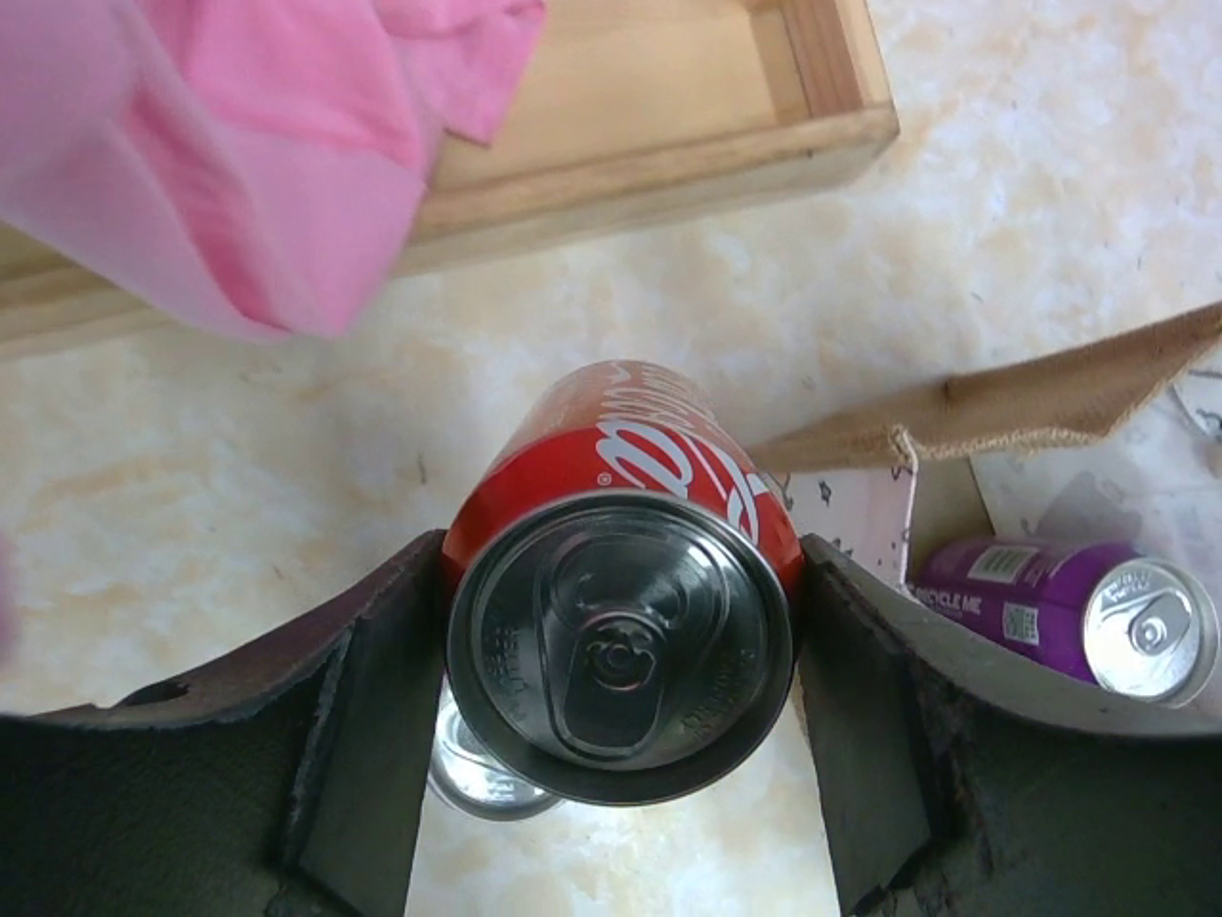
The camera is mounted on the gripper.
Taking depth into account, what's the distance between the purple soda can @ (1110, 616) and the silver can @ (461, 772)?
22.8 cm
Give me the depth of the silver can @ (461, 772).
22.8 cm
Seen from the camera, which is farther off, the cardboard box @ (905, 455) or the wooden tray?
the wooden tray
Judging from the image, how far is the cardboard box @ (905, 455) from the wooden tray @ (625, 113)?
24.3 cm
